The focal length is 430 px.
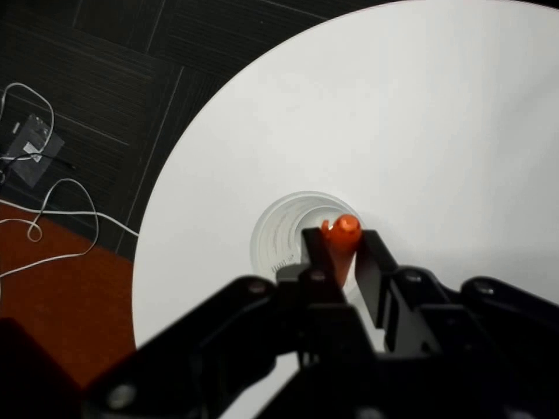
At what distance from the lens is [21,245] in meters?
1.42

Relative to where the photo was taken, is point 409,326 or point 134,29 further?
point 134,29

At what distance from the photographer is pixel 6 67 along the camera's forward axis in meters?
1.39

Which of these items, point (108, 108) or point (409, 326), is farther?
point (108, 108)

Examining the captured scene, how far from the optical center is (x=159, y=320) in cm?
47.7

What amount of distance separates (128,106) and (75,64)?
242mm

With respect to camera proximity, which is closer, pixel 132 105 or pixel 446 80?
pixel 446 80

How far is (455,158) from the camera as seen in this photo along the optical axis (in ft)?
1.31

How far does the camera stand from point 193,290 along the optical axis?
46.6 cm

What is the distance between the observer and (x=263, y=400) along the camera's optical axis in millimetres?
442

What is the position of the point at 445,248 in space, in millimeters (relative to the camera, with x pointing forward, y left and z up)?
(401, -153, -36)

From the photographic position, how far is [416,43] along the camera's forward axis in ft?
1.33

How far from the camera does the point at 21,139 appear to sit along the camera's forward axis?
1394 mm

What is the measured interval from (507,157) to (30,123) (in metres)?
1.44

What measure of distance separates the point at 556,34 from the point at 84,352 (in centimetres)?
144.6

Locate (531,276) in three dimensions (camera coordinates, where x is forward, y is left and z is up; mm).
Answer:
(385, -221, -59)

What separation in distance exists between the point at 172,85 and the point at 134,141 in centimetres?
20.1
